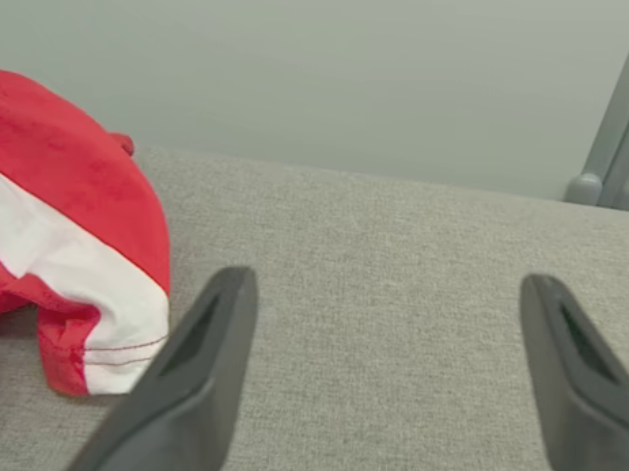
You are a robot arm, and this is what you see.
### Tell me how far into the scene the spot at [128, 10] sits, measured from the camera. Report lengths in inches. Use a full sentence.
The spot at [128, 10] has a depth from the camera of 25.6 in.

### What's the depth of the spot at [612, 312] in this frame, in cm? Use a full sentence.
Seen from the camera, the spot at [612, 312] lies at a depth of 32.0 cm.

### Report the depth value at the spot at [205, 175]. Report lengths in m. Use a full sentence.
From the viewpoint of this photo, the spot at [205, 175] is 0.402 m away.

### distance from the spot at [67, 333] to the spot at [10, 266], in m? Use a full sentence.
The distance of the spot at [67, 333] from the spot at [10, 266] is about 0.046 m.

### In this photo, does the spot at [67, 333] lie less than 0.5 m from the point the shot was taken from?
Yes

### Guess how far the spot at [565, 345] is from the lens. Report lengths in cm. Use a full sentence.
The spot at [565, 345] is at a depth of 8.3 cm.

